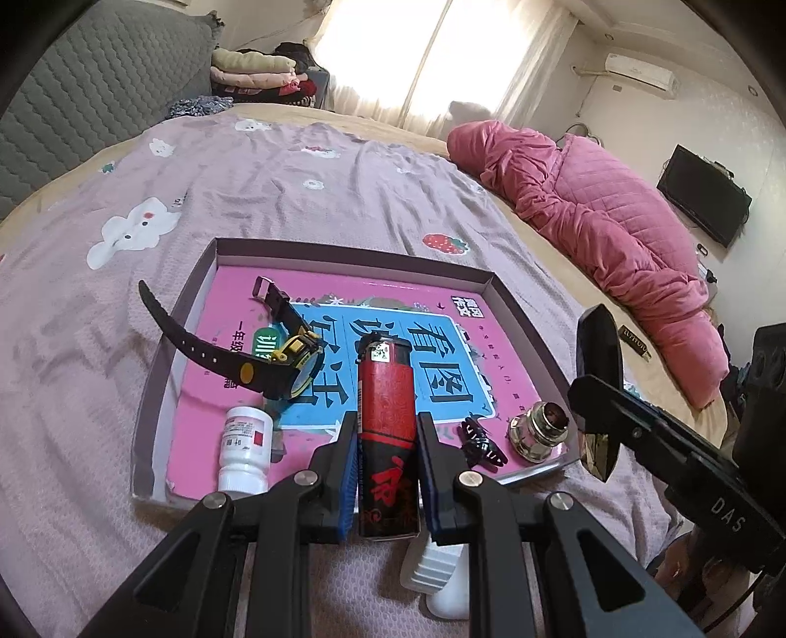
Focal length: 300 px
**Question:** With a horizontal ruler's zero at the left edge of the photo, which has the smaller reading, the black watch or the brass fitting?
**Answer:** the black watch

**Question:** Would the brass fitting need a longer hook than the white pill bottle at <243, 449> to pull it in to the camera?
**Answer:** yes

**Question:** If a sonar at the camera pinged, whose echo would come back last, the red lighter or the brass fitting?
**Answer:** the brass fitting

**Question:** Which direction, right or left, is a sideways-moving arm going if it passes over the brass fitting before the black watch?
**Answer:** left

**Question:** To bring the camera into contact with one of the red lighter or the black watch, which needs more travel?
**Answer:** the black watch

